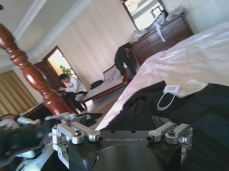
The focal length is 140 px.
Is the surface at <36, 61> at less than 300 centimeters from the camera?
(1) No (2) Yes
1
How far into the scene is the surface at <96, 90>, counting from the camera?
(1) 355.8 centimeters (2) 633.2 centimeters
1
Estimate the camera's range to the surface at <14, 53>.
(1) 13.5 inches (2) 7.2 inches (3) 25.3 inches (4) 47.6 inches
3
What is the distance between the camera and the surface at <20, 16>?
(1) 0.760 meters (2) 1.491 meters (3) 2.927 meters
3
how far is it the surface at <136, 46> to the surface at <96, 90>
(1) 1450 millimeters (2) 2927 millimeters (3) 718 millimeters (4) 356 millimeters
1
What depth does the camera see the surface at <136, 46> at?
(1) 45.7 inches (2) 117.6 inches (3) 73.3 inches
2
